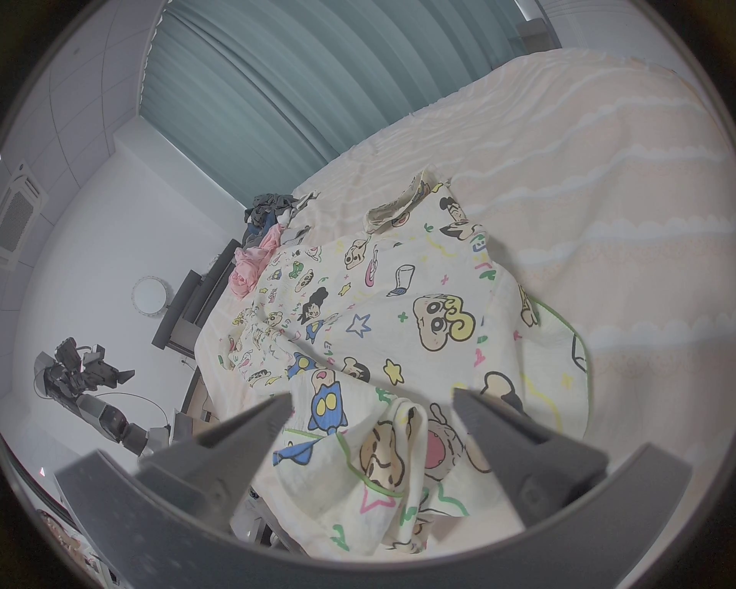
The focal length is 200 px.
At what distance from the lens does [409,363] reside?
0.134 metres

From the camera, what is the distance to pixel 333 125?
120.2 centimetres

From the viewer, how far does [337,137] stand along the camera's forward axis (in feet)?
4.225

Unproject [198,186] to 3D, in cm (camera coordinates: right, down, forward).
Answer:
(-216.6, -138.7, 186.1)

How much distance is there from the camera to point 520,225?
0.494 feet

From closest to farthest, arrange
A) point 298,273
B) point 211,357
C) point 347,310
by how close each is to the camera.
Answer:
point 347,310
point 298,273
point 211,357

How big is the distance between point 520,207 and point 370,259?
18.5cm

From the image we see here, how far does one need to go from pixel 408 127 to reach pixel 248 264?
2.528 ft

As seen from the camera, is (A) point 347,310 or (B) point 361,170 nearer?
(A) point 347,310

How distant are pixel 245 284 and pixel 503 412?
719mm

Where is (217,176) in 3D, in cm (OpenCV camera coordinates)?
(-191.3, -151.3, 192.3)

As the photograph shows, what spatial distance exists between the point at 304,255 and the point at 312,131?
1.538 metres

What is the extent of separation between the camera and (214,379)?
43.9cm

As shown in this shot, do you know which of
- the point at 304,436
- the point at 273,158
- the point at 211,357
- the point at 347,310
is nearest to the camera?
the point at 304,436

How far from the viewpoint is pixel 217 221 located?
210.7cm

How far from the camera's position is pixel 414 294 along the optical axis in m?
0.158

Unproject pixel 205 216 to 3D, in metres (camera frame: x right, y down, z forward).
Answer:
(-2.056, -1.001, 1.990)

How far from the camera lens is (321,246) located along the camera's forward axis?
34.1 cm

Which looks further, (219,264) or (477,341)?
(219,264)

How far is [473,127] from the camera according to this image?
0.307 meters

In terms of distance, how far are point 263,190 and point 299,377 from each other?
2.483 metres

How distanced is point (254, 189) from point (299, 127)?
112.0cm

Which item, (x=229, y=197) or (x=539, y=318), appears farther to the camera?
(x=229, y=197)
